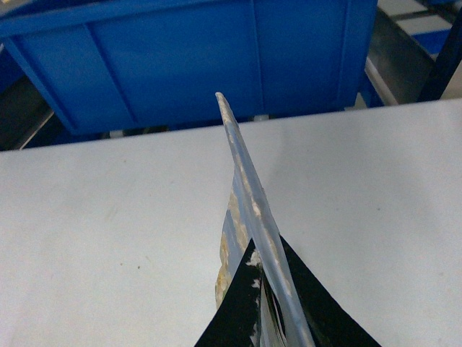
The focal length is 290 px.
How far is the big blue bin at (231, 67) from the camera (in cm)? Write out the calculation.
Physical span ≈ 43.1 cm
Endpoints: (21, 67), (363, 67)
Span in pixels = 363 - 21 = 342 px
Depth = focal length · physical span / span in pixels = 290 · 43.1 / 342 = 36.5 cm
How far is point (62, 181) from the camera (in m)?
0.335
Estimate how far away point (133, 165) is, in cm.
33.1
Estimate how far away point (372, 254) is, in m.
0.235
